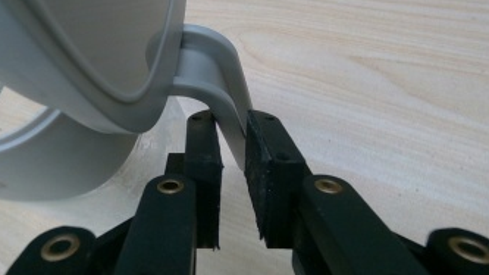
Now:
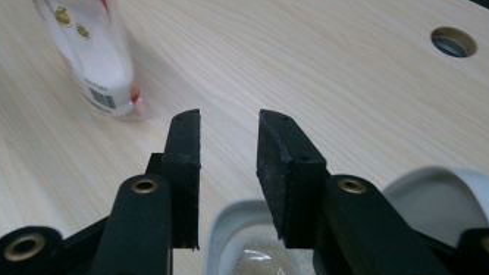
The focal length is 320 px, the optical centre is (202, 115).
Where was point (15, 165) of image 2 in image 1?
out of view
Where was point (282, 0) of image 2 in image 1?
out of view
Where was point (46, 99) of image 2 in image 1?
out of view
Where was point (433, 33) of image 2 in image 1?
out of view
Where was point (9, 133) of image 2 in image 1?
out of view
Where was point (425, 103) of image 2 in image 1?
out of view
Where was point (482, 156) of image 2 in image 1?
out of view
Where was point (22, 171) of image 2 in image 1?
out of view
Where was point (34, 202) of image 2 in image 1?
out of view
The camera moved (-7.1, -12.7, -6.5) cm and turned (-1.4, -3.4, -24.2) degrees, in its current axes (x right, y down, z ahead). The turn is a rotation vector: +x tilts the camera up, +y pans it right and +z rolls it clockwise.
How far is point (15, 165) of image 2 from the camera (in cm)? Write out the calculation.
In image 1: out of view, so can't triangulate
Depth by eye ≈ 30.5 cm
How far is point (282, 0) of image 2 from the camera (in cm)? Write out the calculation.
In image 1: out of view, so can't triangulate
Depth by eye ≈ 41.5 cm
